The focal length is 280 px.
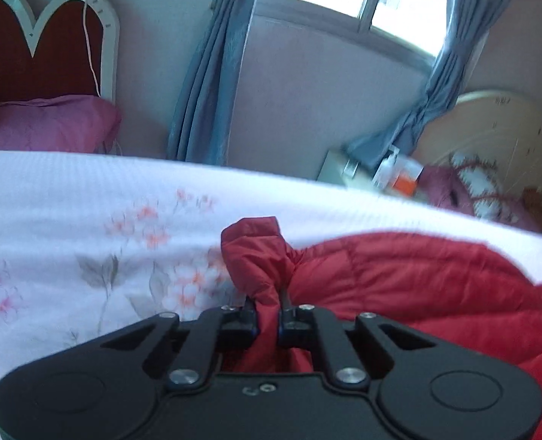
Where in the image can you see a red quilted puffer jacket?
(419, 286)

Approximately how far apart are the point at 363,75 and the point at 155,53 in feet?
2.810

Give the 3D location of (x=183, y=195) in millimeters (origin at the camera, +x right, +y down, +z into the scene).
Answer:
(-74, -21, 236)

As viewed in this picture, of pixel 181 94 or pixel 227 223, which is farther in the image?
pixel 181 94

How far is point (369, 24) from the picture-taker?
0.952 m

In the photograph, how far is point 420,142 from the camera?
3.911ft

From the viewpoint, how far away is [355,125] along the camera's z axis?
1.217 metres

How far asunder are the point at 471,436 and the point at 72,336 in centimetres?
20.1

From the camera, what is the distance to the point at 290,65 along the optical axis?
1.044m

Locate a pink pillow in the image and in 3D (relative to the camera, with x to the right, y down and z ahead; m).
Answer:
(44, 123), at (-0.816, -0.363, 0.763)

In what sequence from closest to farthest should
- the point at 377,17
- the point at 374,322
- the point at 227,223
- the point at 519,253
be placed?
the point at 374,322
the point at 227,223
the point at 519,253
the point at 377,17

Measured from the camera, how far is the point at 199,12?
865mm

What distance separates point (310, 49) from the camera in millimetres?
1006

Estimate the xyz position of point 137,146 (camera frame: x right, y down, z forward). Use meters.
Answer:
(-0.603, -0.337, 1.186)

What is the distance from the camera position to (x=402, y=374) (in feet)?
0.192

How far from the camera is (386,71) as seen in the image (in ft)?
3.488

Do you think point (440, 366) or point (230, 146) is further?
point (230, 146)

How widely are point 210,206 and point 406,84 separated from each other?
1.235m

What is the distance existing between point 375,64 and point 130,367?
1305 millimetres
